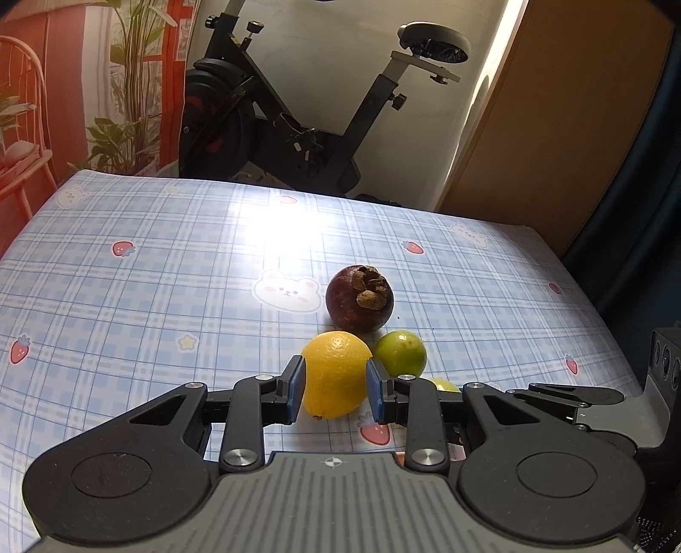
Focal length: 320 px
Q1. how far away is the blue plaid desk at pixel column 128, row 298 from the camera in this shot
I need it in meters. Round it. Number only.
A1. 0.25

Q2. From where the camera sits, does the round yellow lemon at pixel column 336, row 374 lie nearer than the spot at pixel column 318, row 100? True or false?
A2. True.

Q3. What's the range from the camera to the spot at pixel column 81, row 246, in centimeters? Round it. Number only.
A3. 27

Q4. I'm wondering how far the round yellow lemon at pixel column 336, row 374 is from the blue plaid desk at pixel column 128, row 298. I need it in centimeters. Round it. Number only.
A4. 21

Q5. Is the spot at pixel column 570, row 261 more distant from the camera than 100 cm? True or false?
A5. False.

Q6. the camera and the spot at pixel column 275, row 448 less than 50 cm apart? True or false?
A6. True.

